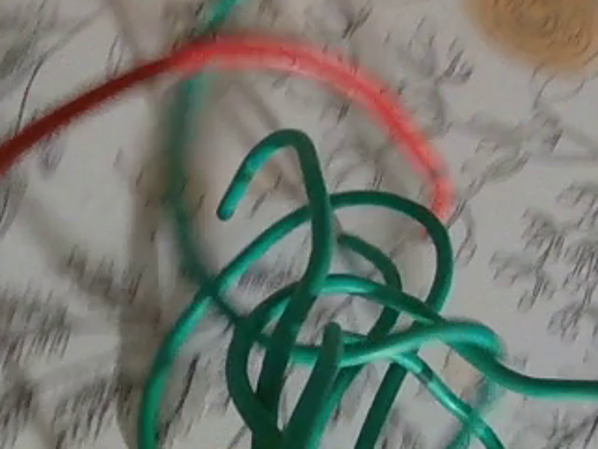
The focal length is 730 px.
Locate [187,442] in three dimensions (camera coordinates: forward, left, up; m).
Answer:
(0.123, 0.019, -0.037)

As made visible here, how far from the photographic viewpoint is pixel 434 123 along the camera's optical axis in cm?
16.4

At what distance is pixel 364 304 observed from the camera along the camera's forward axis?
0.466ft

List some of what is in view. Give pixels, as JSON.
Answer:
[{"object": "knotted green cable", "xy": [308, 407]}, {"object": "red cable", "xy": [267, 53]}]

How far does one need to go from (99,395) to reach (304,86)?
0.078 m

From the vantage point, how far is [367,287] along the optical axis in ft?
0.444

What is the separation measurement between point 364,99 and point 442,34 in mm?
30

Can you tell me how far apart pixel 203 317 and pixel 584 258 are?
0.276 ft

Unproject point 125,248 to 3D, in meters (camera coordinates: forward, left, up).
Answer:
(0.134, 0.033, -0.005)

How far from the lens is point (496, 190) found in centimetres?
16.1

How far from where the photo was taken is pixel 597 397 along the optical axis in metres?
0.145

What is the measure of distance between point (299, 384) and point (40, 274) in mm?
51

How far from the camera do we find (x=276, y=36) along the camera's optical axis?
163 millimetres

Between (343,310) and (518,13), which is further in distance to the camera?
(518,13)

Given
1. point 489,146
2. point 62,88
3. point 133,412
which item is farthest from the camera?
point 489,146

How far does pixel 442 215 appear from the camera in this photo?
0.155 m

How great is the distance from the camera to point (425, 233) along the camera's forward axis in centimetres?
15.2

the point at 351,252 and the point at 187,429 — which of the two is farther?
the point at 351,252
